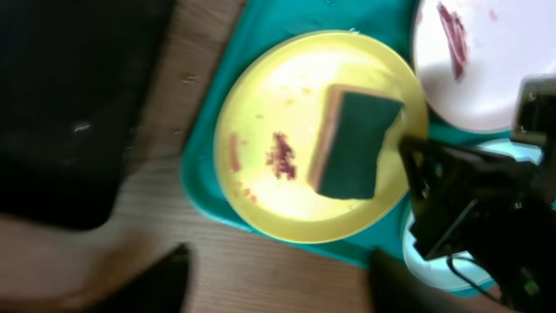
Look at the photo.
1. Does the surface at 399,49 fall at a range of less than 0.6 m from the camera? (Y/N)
Y
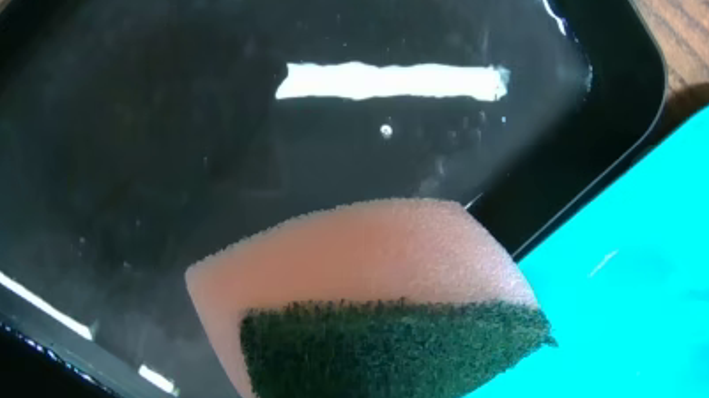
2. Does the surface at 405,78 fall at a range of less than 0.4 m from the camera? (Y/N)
Y
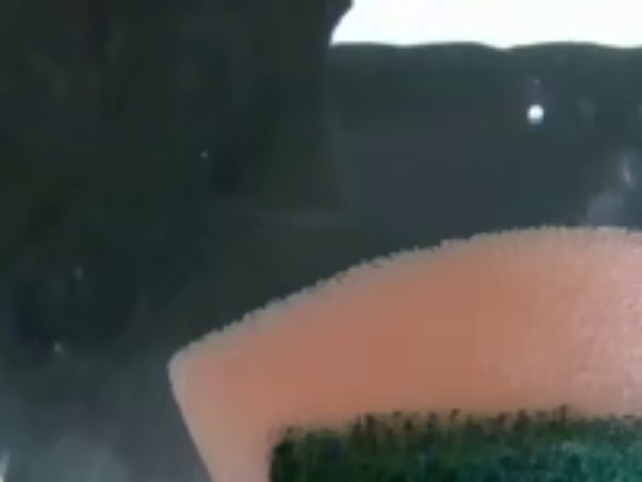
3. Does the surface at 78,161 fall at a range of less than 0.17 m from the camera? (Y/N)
N
